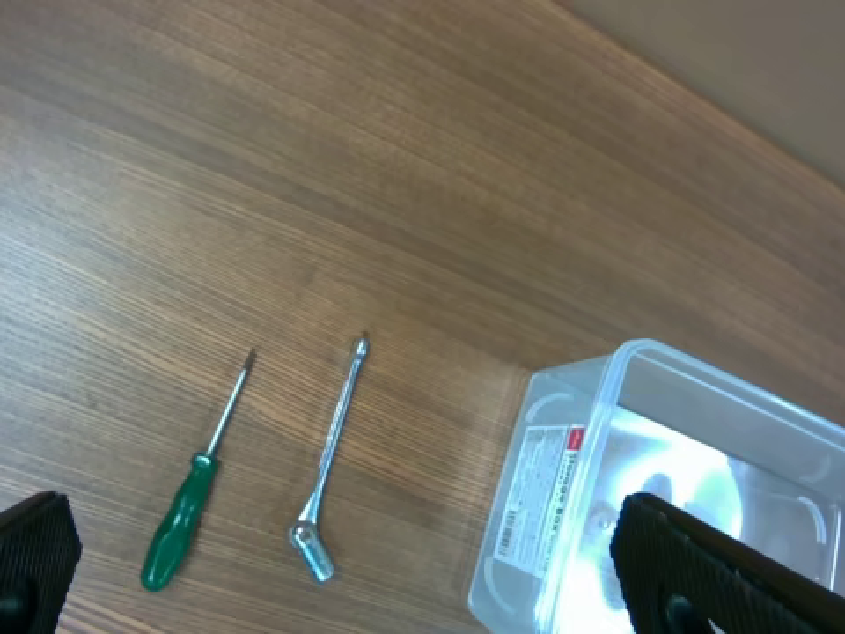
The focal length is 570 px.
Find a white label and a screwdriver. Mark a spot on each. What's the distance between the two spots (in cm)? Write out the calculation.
White label: pixel (543, 472), depth: about 31.8 cm
Screwdriver: pixel (169, 545), depth: about 30.5 cm
Gap across the image: about 20.7 cm
Depth gap = 31.8 - 30.5 = 1.3 cm
Straight-line distance = sqrt(gap across the image^2 + depth gap^2) = sqrt(20.7^2 + 1.3^2) = 20.7 cm
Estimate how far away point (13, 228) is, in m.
0.318
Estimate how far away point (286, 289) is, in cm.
35.4
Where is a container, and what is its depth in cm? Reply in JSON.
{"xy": [639, 421], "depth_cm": 40.3}
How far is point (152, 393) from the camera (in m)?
0.325
